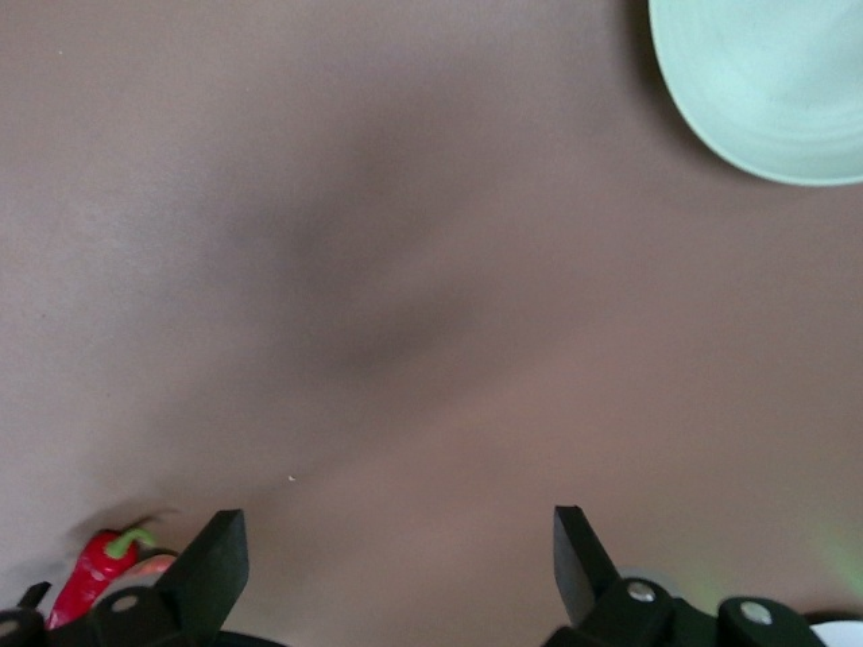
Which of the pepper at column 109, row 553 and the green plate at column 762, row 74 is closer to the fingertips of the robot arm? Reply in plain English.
Looks like the green plate.

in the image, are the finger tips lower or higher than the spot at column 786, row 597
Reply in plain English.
In the image, the finger tips appear higher than the spot at column 786, row 597.

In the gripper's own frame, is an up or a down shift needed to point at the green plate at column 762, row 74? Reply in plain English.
You'd move up.

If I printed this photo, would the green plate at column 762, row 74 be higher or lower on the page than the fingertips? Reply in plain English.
The green plate at column 762, row 74 is higher in the photo.

